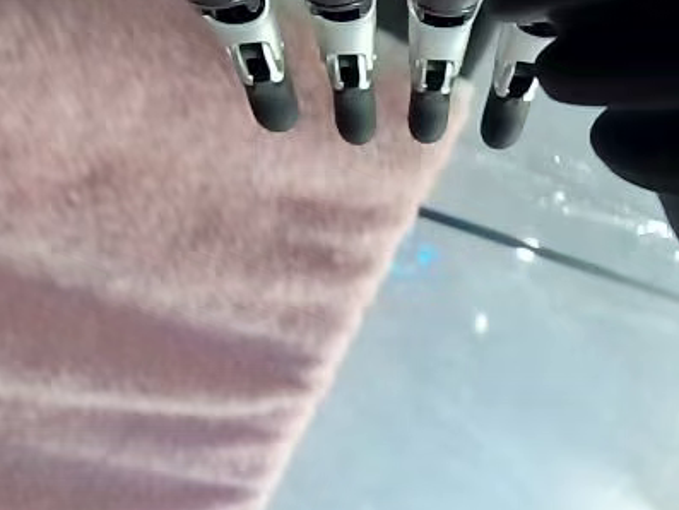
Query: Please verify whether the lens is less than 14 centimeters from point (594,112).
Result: no
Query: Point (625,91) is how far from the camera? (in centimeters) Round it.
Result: Maybe 5 centimeters.
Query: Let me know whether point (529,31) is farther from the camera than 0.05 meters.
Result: yes
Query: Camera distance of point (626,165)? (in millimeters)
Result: Point (626,165) sits about 65 millimeters away.
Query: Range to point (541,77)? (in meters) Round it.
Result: Maybe 0.07 meters.
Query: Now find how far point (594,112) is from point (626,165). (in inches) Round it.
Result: I get 9 inches.
